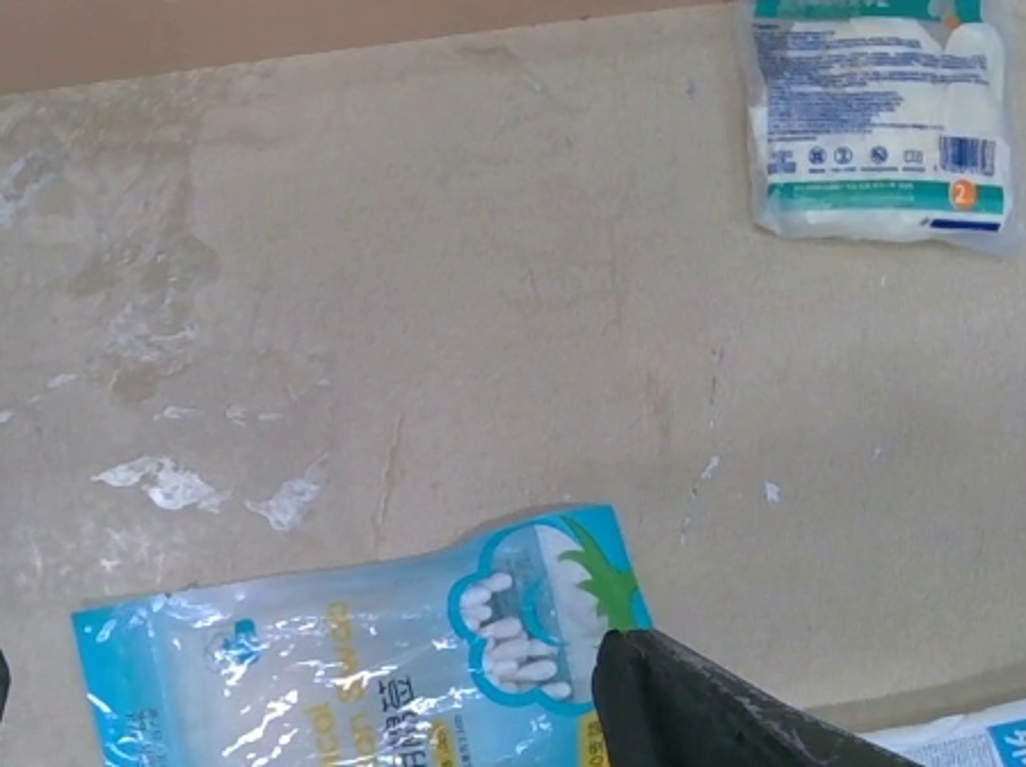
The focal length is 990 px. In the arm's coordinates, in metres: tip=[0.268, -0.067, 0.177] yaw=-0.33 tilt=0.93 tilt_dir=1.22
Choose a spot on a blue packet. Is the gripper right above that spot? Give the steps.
Blue packet: pixel (325, 701)
Going straight down, the gripper lands at: (329, 622)
Offset right in the image ≈ -0.001 m
Offset up in the image ≈ -0.024 m
Image right, in the arm's axes = (cos(yaw), sin(yaw)) = (cos(-0.33), sin(-0.33)) = (0.946, -0.324)
Image up, in the arm's axes = (-sin(yaw), cos(yaw)) = (0.324, 0.946)
Move = offset right * image right + offset up * image up = -0.001 * (0.946, -0.324) + (-0.024) * (0.324, 0.946) = (-0.009, -0.022) m
New position = tip + move = (0.268, -0.067) + (-0.009, -0.022) = (0.259, -0.089) m
Length of the move = sqrt((-0.009)^2 + (-0.022)^2) = 0.024 m
Lined up (within 0.02 m)? 0.024 >= 0.02, so no
